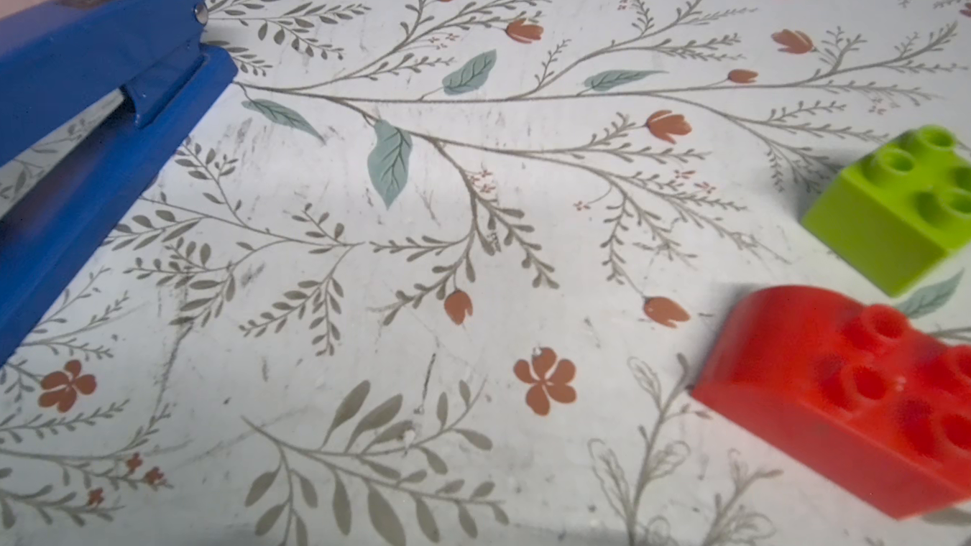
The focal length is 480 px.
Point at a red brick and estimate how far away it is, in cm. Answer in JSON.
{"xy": [854, 403], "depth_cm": 9.7}
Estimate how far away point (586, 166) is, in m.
0.164
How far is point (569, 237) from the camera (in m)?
0.150
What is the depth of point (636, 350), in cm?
13.0
